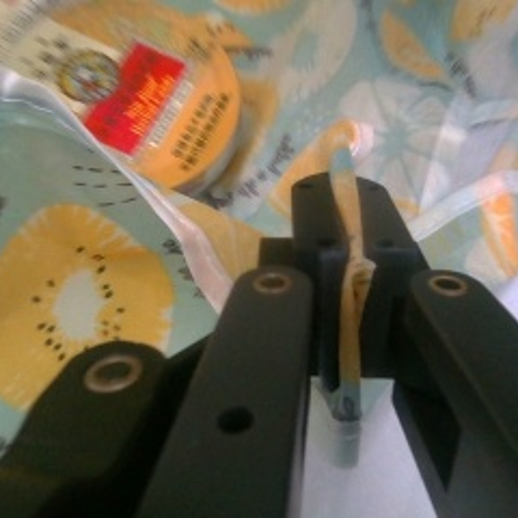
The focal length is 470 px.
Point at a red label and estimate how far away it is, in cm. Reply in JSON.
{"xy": [121, 115], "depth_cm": 13.8}
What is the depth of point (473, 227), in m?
0.175
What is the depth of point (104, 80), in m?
0.140
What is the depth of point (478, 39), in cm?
19.5
